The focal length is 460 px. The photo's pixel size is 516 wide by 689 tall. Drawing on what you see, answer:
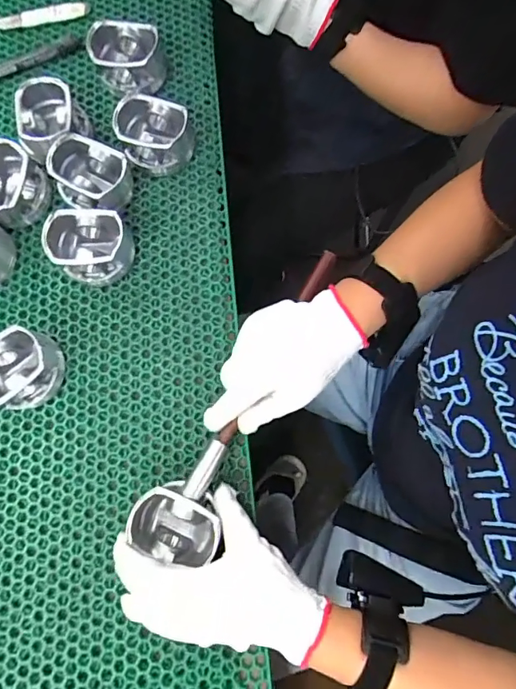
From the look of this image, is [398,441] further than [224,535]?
Yes

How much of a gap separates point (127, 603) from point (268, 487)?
0.570 m

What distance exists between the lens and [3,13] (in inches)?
20.79

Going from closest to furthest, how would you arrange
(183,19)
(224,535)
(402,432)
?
1. (224,535)
2. (402,432)
3. (183,19)

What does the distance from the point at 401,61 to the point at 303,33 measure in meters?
0.108

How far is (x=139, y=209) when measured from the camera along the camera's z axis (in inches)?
19.21

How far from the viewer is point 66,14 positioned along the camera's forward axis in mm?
524

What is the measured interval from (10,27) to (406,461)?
2.185 ft

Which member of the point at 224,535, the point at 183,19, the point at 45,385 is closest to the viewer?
the point at 224,535

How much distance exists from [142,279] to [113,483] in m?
0.203

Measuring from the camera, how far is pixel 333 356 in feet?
1.292

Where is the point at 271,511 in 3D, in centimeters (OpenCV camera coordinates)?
(2.6, 31.0, 86.5)

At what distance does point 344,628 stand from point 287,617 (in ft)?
0.150

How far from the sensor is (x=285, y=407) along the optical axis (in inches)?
15.73

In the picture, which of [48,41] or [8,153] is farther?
[48,41]

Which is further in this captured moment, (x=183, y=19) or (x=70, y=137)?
(x=183, y=19)

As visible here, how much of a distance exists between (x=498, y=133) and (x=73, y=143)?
1.280 ft

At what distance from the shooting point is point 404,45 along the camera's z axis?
477 millimetres

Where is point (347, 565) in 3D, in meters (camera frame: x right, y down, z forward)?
(0.080, 0.197, 0.420)

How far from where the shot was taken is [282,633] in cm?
36.6

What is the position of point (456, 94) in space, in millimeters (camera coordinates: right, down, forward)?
(203, -255, 461)

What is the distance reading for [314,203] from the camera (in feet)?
2.375

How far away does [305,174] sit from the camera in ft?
2.188
